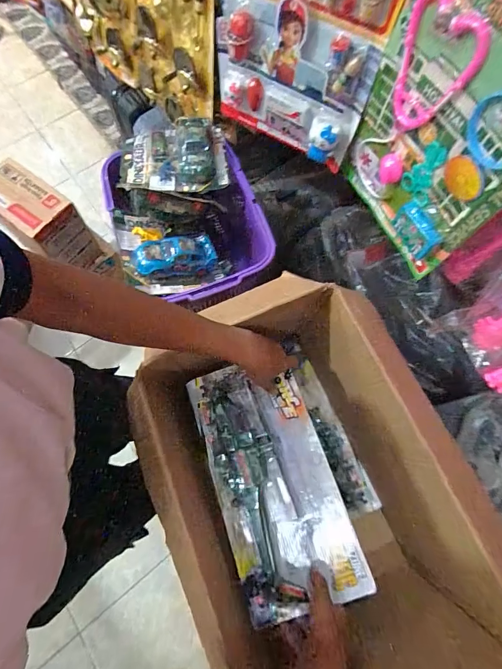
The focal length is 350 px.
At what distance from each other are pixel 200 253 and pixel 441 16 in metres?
0.478

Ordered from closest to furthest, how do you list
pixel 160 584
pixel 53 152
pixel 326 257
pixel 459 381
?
pixel 459 381 < pixel 326 257 < pixel 160 584 < pixel 53 152

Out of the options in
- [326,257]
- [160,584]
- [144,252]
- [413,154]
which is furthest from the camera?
[160,584]

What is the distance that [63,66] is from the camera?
5.998 feet

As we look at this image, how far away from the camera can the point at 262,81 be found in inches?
24.68

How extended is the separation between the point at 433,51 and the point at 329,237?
1.973ft

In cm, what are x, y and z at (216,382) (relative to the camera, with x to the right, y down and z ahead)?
(-6.4, 7.7, 61.4)

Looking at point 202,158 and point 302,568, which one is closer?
point 302,568

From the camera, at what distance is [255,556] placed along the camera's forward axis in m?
0.562

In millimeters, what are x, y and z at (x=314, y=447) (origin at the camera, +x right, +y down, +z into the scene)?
(93, 168, 574)

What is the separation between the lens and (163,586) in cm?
122.1

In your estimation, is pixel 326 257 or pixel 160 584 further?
pixel 160 584

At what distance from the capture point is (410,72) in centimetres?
45.3

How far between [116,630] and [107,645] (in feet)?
0.134

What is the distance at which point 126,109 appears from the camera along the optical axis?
1.251 metres

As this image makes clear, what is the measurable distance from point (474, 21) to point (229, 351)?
1.492 feet

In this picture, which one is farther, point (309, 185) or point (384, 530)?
point (309, 185)

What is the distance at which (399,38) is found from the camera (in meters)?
0.445

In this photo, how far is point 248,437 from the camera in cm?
55.0

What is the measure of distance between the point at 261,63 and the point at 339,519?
0.765 meters

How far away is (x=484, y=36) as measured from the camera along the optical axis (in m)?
0.359

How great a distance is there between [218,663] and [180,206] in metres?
0.655

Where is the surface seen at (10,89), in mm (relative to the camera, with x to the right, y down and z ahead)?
(-1514, -1539, 1957)
